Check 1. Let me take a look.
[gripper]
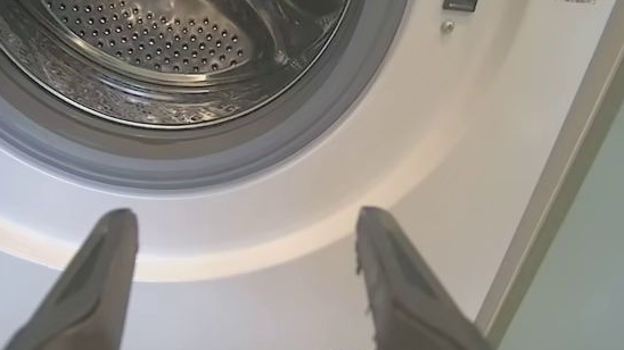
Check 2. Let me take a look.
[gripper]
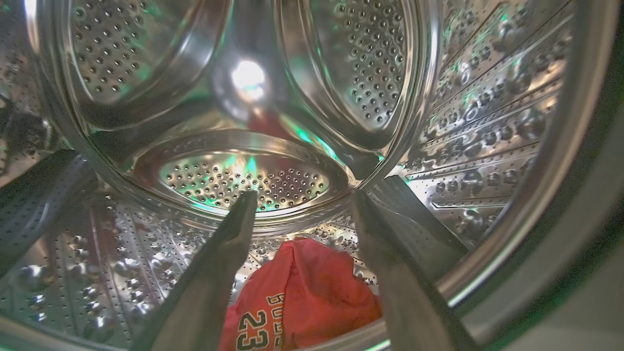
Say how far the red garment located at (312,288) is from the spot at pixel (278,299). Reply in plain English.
The distance from the red garment located at (312,288) to the spot at pixel (278,299) is 3.5 cm.
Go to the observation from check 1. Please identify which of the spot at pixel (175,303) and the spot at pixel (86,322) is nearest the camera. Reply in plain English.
Weighing the spot at pixel (175,303) against the spot at pixel (86,322) for camera distance, the nearer is the spot at pixel (86,322).
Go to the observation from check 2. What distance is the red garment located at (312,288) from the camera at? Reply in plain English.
The red garment located at (312,288) lies at roughly 23.1 cm from the camera.
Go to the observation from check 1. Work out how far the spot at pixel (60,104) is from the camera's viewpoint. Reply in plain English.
The distance between the lens and the spot at pixel (60,104) is 41.4 cm.
